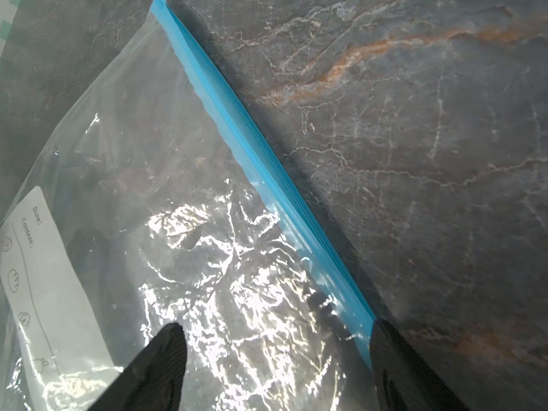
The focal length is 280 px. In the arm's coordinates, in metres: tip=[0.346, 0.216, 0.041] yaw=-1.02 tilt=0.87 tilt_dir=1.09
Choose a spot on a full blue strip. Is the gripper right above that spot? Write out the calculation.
Full blue strip: at (252, 137)
Spot straight below the gripper: (311, 325)
Error right in the image ≈ -0.026 m
Error up in the image ≈ 0.082 m
Image right, in the arm's axes = (cos(yaw), sin(yaw)) = (cos(-1.02), sin(-1.02)) = (0.523, -0.852)
Image up, in the arm's axes = (-sin(yaw), cos(yaw)) = (0.852, 0.523)
Move = error right × image right + error up × image up = -0.026 × (0.523, -0.852) + 0.082 × (0.852, 0.523) = (0.056, 0.065) m
Goal = tip + move = (0.346, 0.216) + (0.056, 0.065) = (0.402, 0.281) m
Distance to move = √(0.056² + 0.065²) = 0.086 m
Lined up (within 0.02 m)? 0.086 ≥ 0.02, so no
